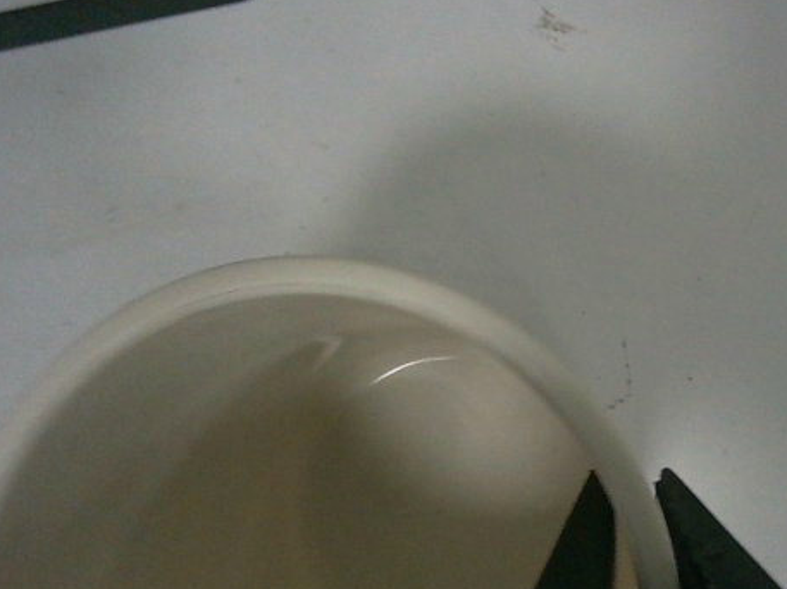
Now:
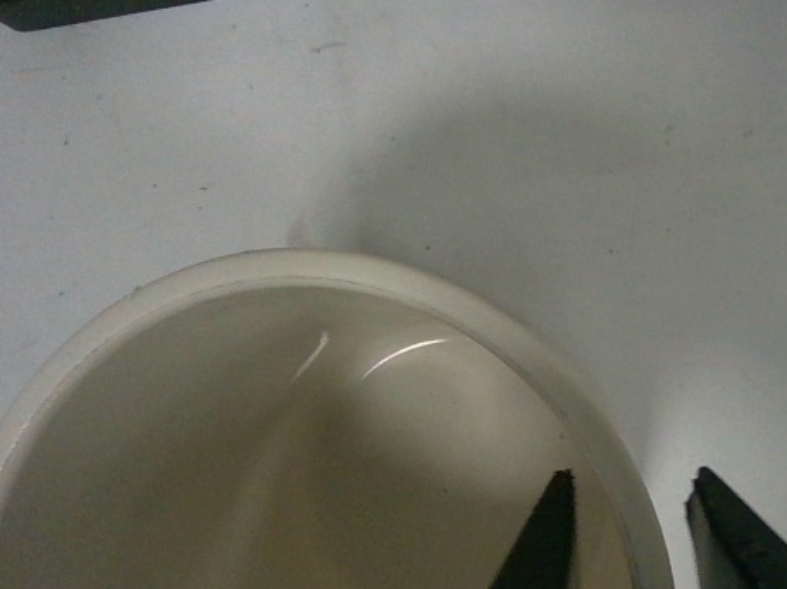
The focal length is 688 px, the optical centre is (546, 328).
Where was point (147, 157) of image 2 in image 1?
out of view
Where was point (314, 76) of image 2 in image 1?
out of view
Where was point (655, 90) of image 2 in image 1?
[106, 179]
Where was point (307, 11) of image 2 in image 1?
out of view
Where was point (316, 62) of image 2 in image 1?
out of view
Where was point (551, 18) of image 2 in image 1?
[18, 119]
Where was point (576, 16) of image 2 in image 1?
[39, 116]
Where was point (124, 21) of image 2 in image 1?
out of view
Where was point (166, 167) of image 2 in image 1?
out of view
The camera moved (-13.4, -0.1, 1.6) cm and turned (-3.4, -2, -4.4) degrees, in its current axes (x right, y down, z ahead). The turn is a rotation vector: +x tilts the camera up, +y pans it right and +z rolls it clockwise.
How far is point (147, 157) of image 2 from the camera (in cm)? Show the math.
Same point in image 1: out of view, so can't triangulate
Depth by eye ≈ 18.2 cm
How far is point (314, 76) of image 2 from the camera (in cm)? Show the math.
Same point in image 1: out of view, so can't triangulate
Depth by eye ≈ 17.8 cm
